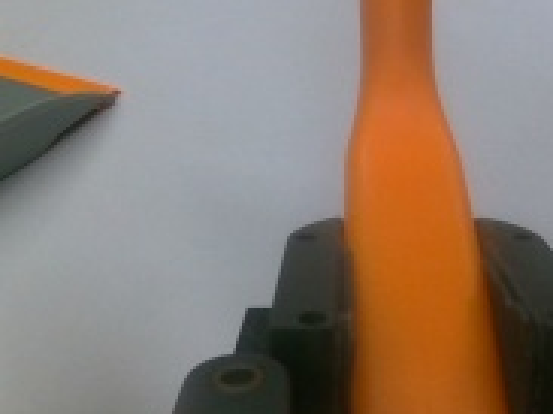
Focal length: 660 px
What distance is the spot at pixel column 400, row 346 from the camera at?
~2.9 inches

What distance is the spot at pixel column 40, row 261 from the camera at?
~8.2 inches

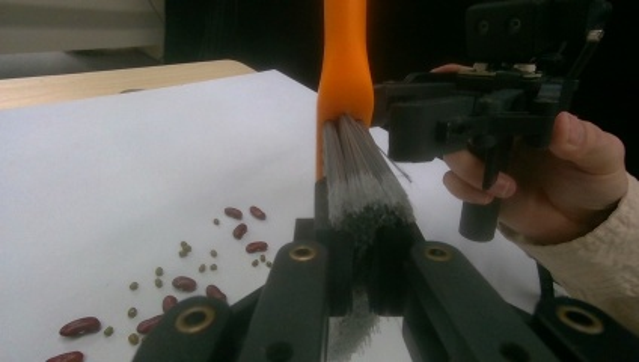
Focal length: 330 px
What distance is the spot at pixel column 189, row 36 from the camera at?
~54.1 inches

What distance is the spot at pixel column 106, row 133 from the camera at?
~12.5 inches

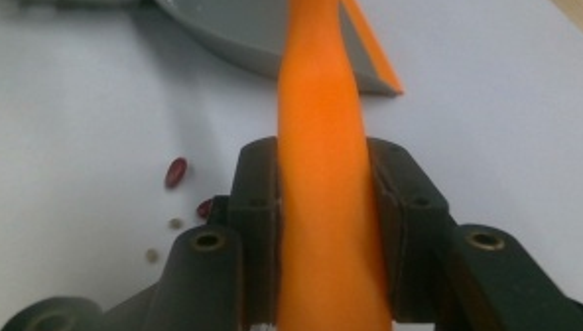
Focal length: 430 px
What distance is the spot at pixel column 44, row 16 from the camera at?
~9.8 inches

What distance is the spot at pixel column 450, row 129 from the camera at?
~9.8 inches

